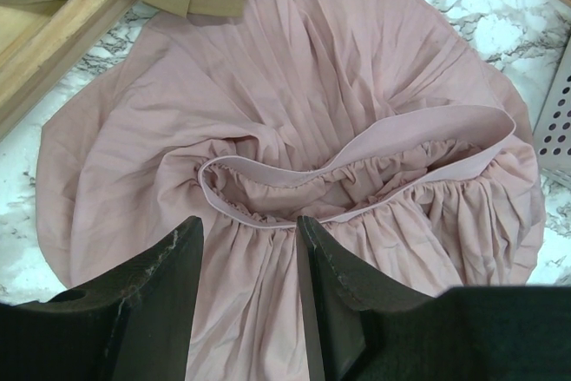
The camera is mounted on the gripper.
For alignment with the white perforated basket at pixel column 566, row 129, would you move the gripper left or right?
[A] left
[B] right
B
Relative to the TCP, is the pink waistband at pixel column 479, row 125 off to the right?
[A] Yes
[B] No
A
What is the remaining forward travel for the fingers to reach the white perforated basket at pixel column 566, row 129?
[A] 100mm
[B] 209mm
B
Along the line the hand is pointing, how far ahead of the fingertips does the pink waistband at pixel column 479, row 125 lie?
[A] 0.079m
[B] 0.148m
B
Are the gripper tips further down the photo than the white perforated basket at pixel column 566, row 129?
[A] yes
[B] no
A
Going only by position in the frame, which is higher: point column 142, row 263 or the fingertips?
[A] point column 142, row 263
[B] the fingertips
B
